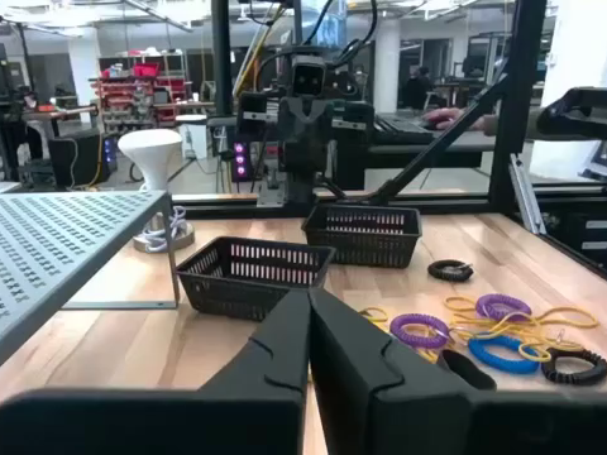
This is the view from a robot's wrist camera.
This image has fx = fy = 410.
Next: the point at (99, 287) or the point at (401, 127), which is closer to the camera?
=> The point at (99, 287)
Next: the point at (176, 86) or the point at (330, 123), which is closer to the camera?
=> The point at (330, 123)
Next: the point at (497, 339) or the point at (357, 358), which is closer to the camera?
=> The point at (357, 358)
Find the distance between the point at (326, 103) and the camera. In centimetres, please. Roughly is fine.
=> 56 centimetres
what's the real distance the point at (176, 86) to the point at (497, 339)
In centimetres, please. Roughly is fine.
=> 395 centimetres
